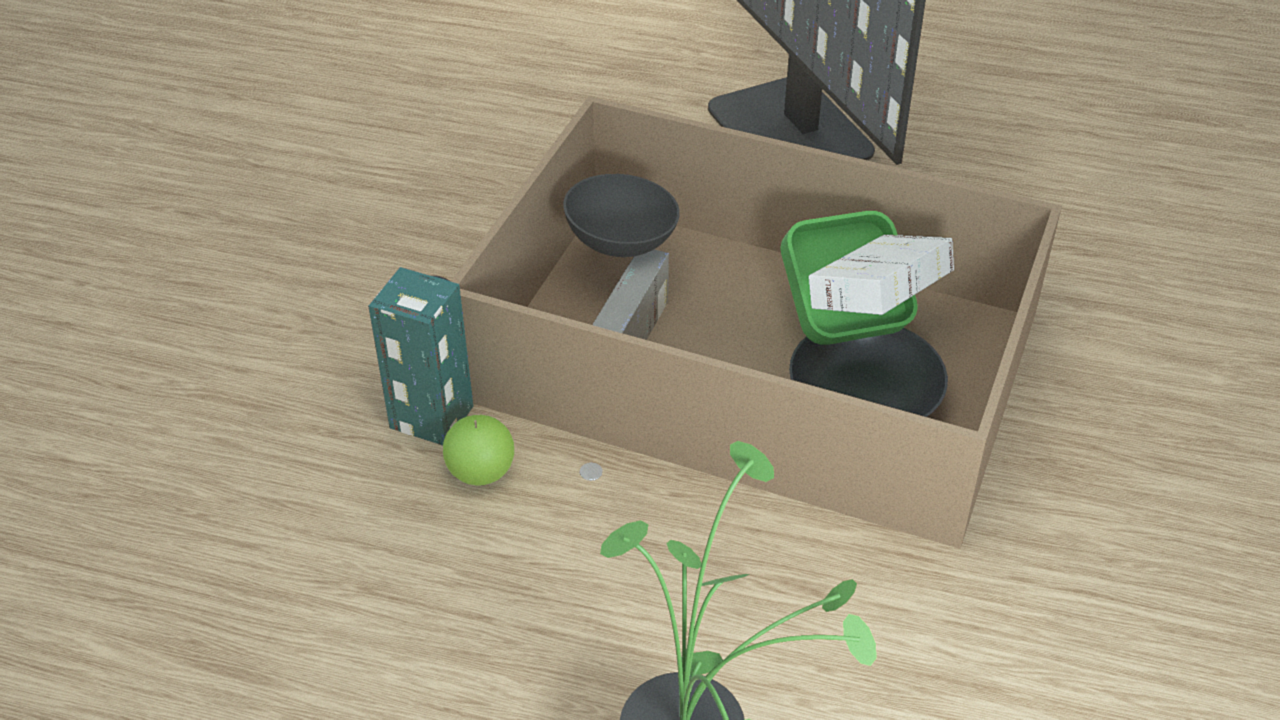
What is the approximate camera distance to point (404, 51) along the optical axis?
229.8 cm

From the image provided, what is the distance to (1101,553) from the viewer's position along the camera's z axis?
1.604m

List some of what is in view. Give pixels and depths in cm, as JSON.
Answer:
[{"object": "bowl", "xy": [621, 214], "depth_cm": 186.9}, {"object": "monitor", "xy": [838, 62], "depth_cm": 194.6}]

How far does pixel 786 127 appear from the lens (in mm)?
2138

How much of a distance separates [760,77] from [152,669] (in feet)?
4.051

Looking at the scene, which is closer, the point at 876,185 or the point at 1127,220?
the point at 876,185

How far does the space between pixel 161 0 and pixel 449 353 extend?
109.2 centimetres

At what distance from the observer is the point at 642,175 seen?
6.419 ft

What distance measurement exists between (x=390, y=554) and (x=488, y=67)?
3.035ft

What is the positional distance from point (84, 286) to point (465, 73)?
65.2cm

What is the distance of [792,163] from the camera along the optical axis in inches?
72.86

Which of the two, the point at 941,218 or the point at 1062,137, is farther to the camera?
the point at 1062,137

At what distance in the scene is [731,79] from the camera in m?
2.241

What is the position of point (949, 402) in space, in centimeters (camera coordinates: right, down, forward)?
(36.1, 5.0, 176.0)

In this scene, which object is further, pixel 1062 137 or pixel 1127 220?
pixel 1062 137

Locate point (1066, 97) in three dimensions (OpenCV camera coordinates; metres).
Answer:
(0.624, -0.384, 2.206)

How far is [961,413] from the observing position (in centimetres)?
174.7

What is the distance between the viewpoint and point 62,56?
7.515 feet
